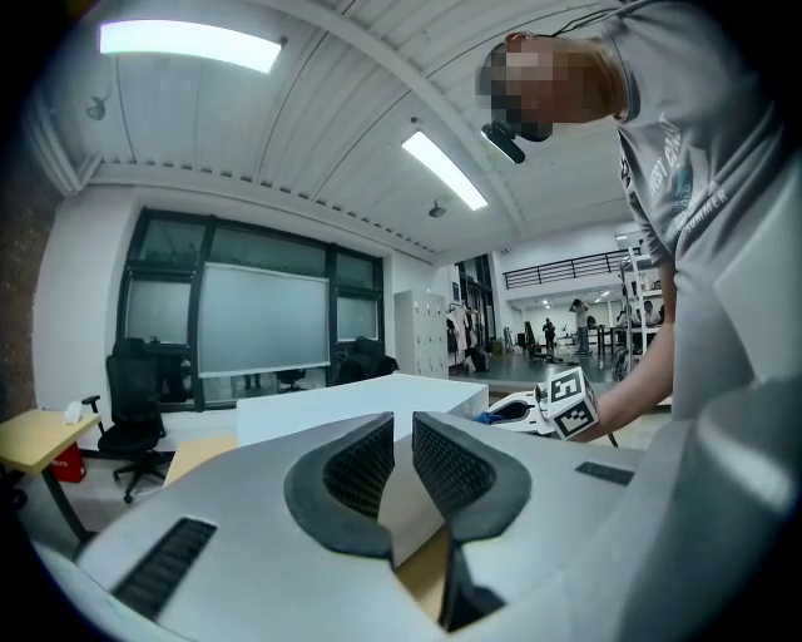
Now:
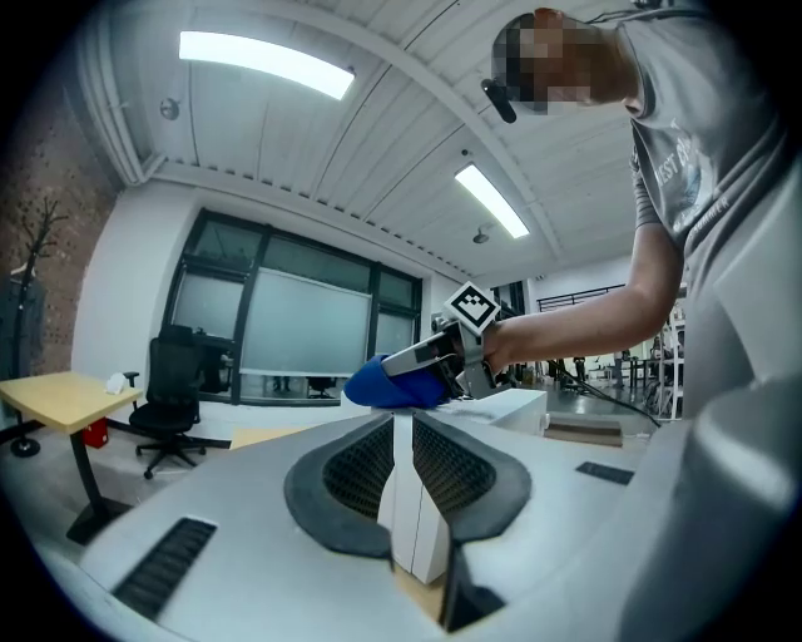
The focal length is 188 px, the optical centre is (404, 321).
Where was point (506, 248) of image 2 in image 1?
[466, 221]
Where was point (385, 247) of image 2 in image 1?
[339, 227]
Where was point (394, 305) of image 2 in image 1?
[353, 287]
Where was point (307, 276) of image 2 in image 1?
[258, 266]
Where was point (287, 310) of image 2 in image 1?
[240, 305]
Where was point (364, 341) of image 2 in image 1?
[325, 328]
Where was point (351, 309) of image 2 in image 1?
[308, 295]
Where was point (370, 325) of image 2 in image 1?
[329, 311]
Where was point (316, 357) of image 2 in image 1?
[276, 351]
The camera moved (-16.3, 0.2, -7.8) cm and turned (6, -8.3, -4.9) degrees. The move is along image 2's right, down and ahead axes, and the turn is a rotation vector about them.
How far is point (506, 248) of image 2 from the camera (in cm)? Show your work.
Match in image 1: (466, 221)
Lens distortion: too large to triangulate
Depth by eye ≈ 292.9 cm
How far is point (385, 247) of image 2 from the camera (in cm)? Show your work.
Match in image 1: (339, 227)
Lens distortion: too large to triangulate
Depth by eye ≈ 282.1 cm
